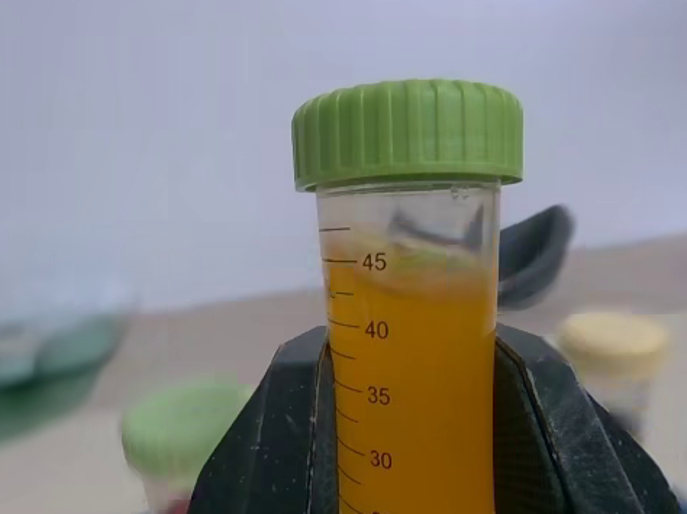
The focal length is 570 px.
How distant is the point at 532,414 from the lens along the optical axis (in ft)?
0.222

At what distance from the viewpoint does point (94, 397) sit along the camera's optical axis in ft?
1.389

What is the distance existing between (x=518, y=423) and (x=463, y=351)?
12 mm

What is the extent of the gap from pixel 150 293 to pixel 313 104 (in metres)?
0.537

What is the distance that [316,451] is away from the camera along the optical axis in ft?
0.212

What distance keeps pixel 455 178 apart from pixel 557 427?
0.108 ft

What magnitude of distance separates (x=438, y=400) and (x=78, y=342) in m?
0.452

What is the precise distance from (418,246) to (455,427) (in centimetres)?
2.6

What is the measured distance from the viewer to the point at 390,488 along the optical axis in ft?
0.269

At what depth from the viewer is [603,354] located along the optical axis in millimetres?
201

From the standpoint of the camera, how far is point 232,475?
6.1cm

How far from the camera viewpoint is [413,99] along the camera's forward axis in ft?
0.236

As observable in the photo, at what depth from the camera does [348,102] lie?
75 millimetres

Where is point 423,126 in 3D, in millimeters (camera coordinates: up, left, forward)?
(16, -10, 72)

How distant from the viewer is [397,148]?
72 mm

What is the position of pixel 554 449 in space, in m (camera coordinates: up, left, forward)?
(-0.021, -0.023, 0.062)

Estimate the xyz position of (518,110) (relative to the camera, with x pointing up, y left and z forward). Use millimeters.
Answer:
(21, -25, 82)
